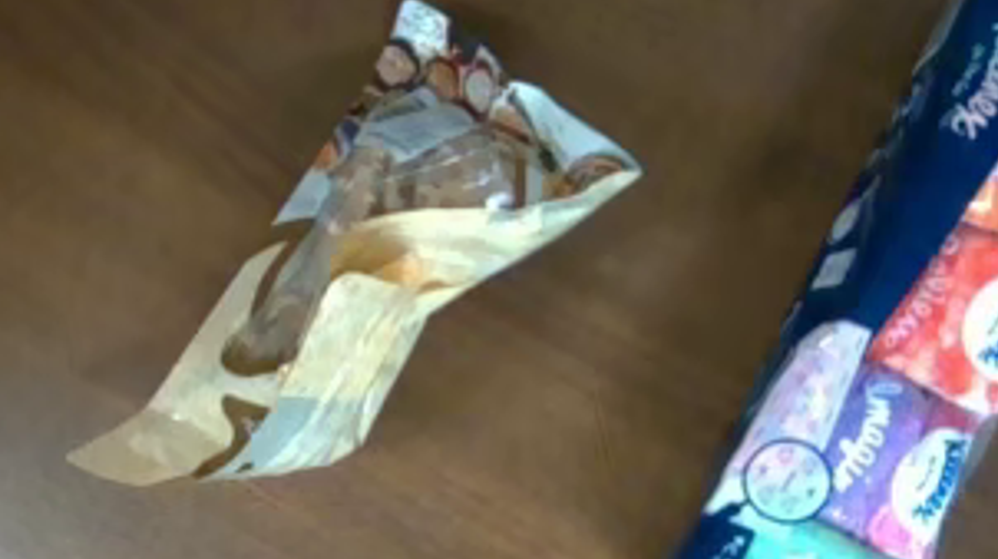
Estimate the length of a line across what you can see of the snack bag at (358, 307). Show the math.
Real span ≈ 16.7 cm
Edges: (235, 476), (523, 84)
Span in pixels = √((523 − 235)² + (476 − 84)²) = 486 px
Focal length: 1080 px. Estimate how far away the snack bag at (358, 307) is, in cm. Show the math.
Distance = focal length × real span / span in pixels = 1080 × 16.7 / 486 = 37.1 cm
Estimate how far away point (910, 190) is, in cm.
35.1
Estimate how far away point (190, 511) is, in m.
0.419
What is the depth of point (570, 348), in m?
0.411
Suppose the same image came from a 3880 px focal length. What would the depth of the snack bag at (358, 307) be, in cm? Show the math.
Distance = focal length × real span / span in pixels = 3880 × 16.7 / 486 = 133.3 cm
